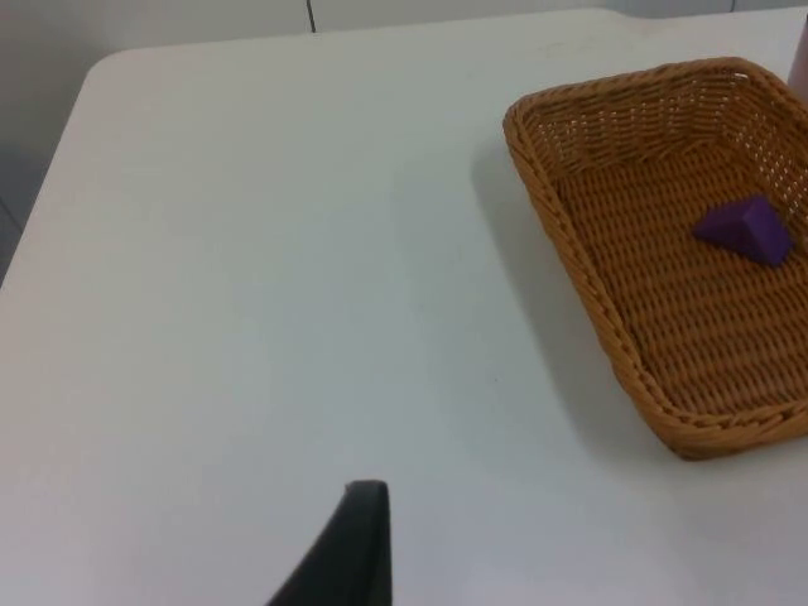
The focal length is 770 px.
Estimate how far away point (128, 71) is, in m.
0.73
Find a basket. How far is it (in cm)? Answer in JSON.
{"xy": [624, 158], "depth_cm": 58.6}
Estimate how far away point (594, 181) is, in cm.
57.8
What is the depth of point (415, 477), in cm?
43.0
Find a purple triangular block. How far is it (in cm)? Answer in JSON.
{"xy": [745, 226], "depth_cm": 50.2}
